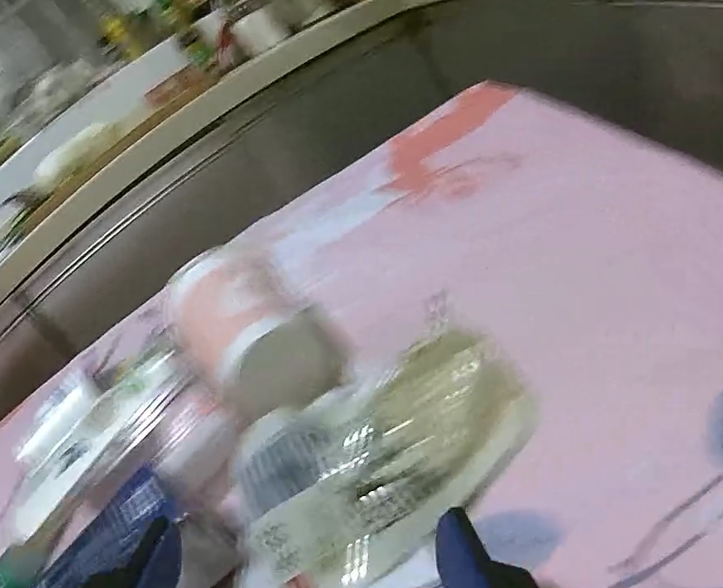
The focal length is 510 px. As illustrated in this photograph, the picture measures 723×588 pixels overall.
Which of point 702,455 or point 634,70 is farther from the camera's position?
point 634,70

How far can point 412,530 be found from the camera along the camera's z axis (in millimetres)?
161

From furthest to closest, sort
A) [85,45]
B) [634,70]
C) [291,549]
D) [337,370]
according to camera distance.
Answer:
[85,45], [634,70], [337,370], [291,549]

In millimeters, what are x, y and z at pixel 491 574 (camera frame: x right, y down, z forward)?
(29, 57, 92)

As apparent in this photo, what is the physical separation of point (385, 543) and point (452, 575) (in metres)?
0.061

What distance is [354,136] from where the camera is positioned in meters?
0.803

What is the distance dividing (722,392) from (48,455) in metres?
0.312

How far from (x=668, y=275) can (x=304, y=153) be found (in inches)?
25.22

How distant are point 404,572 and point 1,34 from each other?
1538 millimetres

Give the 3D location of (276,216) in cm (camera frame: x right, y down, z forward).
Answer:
(-7.8, -7.4, 47.2)

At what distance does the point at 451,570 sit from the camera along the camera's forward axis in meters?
0.106

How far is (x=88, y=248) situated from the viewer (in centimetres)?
63.1

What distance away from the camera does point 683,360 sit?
0.172 meters

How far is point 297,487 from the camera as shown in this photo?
177mm

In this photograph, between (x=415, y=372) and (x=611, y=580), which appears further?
(x=415, y=372)

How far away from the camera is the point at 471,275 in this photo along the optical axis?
0.271 metres

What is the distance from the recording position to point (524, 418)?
0.189m
